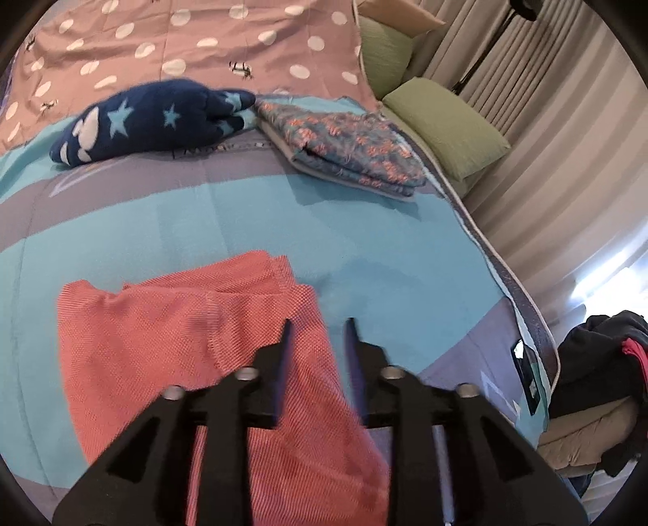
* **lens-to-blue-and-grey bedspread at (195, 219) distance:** 0.202 m
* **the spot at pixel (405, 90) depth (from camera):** 0.862 m
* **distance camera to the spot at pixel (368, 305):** 0.211 m
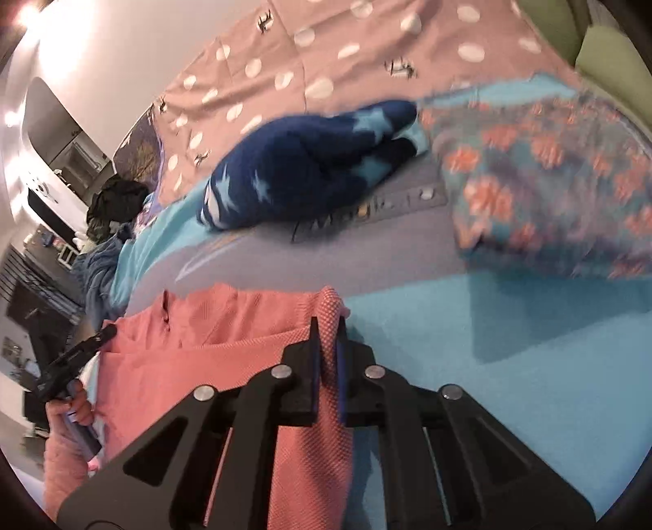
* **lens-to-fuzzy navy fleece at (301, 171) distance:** 0.177 m
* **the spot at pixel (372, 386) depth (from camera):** 0.075 m
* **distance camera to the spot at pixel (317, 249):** 0.196 m
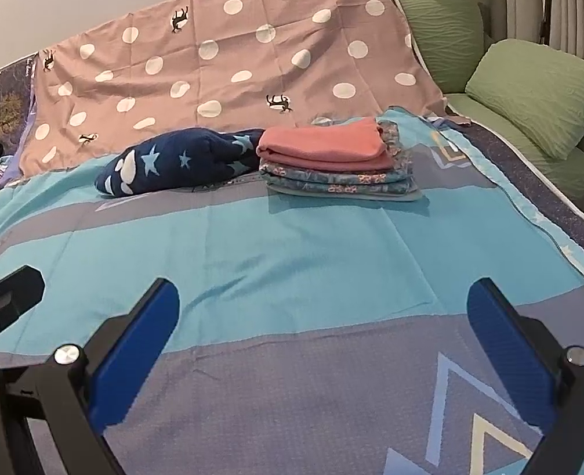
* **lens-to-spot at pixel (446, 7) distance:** 1.012 m
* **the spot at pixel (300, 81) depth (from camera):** 0.993 m
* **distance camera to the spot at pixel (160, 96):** 1.010 m
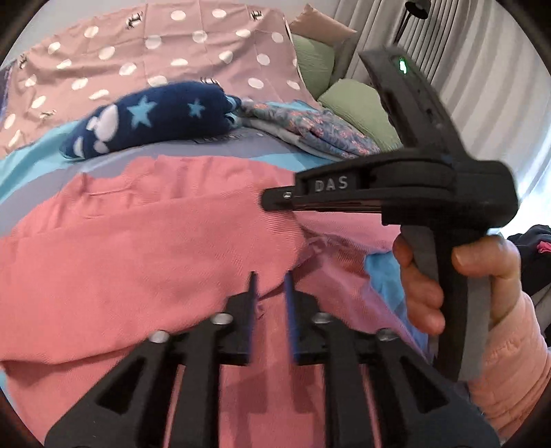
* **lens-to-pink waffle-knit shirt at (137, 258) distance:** 0.141 m
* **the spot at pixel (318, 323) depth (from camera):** 0.075 m
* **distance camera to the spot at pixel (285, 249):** 0.158 m
